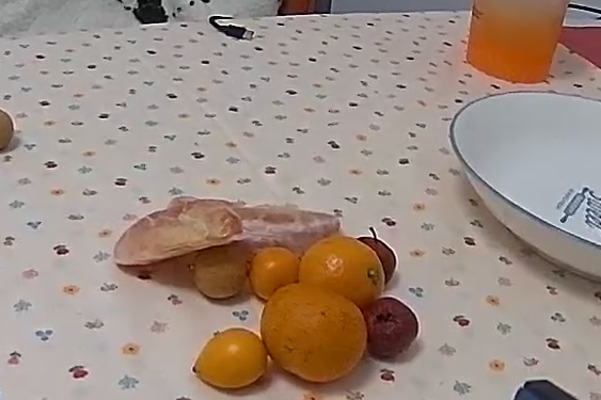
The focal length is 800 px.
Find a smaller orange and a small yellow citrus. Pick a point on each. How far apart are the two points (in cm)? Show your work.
Smaller orange: pixel (342, 271), depth ≈ 34.1 cm
Small yellow citrus: pixel (230, 360), depth ≈ 31.1 cm
Offset across the image ≈ 5.7 cm
Depth offset = 34.1 − 31.1 = 3.0 cm
Straight-line distance = √(offset across the image² + depth offset²) = √(5.7² + 3.0²) = 6.4 cm
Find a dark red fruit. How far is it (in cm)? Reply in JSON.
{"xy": [390, 328], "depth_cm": 33.3}
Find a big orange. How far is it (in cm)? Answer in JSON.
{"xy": [313, 331], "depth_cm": 31.0}
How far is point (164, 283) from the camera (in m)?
0.376
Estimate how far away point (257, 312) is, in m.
0.362
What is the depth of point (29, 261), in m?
0.380
